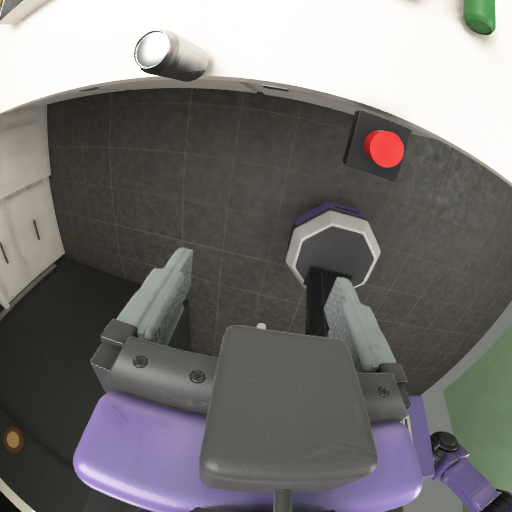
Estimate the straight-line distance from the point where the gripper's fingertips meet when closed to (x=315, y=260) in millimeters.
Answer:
1095

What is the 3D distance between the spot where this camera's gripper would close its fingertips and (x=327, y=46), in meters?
0.37

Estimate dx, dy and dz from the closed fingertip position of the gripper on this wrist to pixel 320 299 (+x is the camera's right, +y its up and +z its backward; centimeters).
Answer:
(28.4, -17.8, -87.8)

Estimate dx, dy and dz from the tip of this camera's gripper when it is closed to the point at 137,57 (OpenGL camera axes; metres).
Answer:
(-0.154, 0.268, -0.046)

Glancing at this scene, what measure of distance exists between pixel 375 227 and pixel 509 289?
5.366ft

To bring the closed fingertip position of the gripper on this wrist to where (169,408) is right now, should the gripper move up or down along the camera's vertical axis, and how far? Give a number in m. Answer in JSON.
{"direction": "down", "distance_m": 0.023}

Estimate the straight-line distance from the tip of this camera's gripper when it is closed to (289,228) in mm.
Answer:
1285

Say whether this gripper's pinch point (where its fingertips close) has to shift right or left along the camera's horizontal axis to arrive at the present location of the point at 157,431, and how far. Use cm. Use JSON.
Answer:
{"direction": "left", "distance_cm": 2.8}

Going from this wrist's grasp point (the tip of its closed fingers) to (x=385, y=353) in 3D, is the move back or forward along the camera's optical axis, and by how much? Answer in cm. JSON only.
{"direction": "back", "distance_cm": 6.4}

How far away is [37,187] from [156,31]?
7.116 ft

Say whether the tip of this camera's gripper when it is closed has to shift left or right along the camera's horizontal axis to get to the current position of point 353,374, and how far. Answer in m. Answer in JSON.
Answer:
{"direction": "right", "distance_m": 0.017}

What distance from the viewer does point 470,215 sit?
3.615 ft

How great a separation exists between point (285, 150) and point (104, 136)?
122.0 cm

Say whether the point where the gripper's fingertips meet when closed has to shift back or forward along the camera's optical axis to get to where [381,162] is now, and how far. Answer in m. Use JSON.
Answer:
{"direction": "forward", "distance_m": 0.127}

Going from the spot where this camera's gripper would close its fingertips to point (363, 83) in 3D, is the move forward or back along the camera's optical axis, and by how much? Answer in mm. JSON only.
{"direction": "forward", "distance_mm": 121}

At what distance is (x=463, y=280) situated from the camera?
4.407 feet

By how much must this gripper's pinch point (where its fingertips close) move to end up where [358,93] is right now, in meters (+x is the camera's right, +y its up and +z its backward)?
(0.155, 0.269, -0.132)

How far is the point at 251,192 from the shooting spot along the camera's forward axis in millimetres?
1338

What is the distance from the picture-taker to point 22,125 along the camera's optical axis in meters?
1.00

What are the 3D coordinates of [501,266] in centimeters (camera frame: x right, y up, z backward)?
(197.0, -8.4, -119.8)
